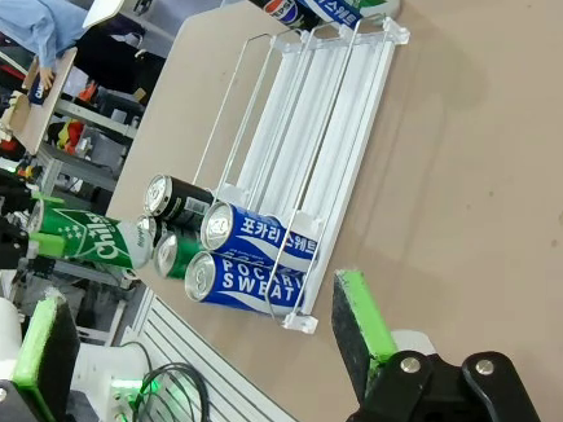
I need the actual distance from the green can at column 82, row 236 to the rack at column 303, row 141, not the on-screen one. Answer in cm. 30.9 cm.
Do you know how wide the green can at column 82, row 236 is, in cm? 5.4 cm.
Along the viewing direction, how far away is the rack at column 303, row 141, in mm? 621 mm.
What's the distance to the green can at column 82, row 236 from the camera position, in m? 0.473 m.
